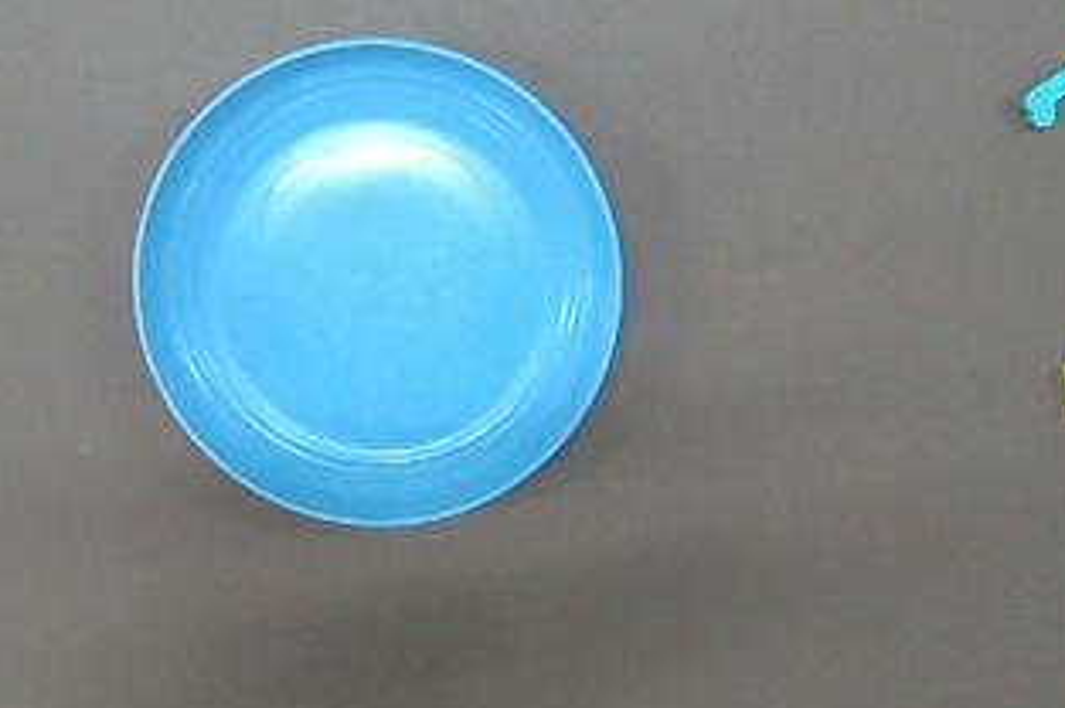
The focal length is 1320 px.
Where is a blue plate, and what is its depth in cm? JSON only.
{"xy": [379, 270], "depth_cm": 54.7}
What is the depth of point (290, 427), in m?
0.557
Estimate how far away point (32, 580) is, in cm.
57.8
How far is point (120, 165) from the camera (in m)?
0.545
